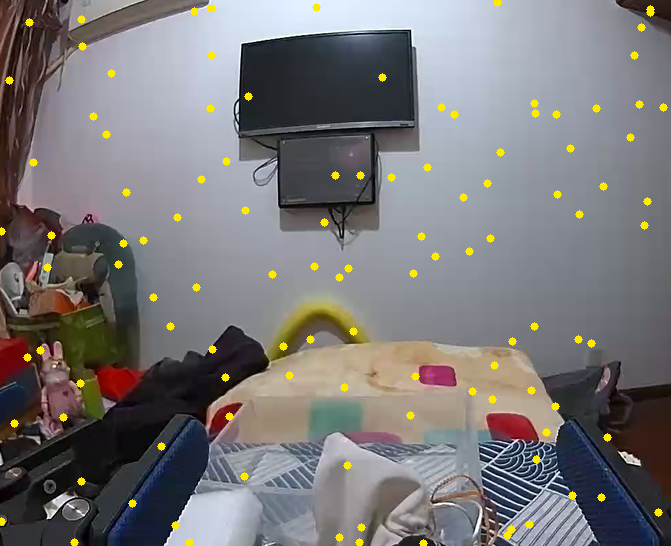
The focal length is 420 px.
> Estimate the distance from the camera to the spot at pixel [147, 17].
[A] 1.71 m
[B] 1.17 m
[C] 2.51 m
[A] 1.71 m
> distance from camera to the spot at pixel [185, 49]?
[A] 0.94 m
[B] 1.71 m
[B] 1.71 m
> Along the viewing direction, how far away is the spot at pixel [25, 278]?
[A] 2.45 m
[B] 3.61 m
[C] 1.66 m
[C] 1.66 m
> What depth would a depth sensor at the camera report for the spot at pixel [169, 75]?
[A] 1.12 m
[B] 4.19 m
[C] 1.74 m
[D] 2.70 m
[C] 1.74 m
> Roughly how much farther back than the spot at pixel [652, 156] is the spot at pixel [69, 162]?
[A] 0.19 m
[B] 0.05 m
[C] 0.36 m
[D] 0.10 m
[C] 0.36 m
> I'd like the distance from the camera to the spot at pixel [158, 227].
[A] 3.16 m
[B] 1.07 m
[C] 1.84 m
[C] 1.84 m
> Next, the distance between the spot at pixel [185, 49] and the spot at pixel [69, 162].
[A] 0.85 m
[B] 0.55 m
[A] 0.85 m
